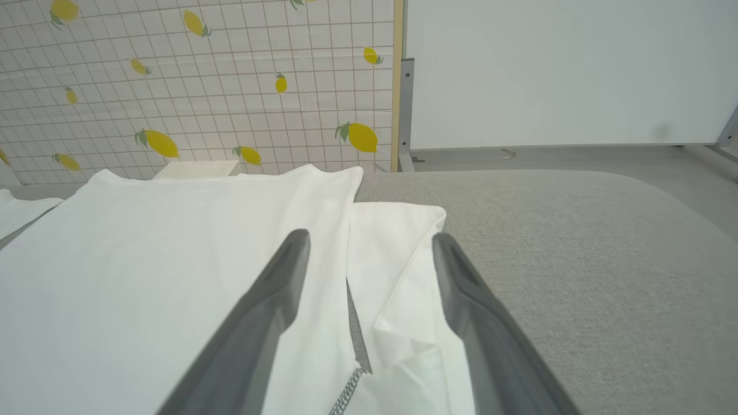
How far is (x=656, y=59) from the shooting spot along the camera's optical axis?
918 millimetres

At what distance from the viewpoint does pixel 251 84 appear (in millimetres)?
796

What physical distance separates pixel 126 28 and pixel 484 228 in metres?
0.927

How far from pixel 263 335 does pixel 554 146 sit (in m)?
1.235

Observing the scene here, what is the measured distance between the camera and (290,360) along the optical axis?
0.192 meters

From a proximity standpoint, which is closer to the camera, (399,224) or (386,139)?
(399,224)

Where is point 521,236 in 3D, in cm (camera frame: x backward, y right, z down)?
(-29.0, 14.0, 2.7)

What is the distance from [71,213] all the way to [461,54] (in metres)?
0.959

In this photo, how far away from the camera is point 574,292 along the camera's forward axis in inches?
9.35

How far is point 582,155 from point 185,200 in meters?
1.245

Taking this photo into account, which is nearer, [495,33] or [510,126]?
[495,33]

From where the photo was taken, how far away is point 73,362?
0.189 metres

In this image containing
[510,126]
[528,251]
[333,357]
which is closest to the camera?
[333,357]

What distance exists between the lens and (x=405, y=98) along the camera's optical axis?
0.978 meters

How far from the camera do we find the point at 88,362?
0.622 ft

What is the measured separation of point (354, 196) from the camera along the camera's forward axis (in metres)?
0.351

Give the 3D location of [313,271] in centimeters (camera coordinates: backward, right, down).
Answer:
(-25.2, -4.5, 5.3)

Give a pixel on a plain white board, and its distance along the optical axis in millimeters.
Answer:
[554,62], 928 millimeters
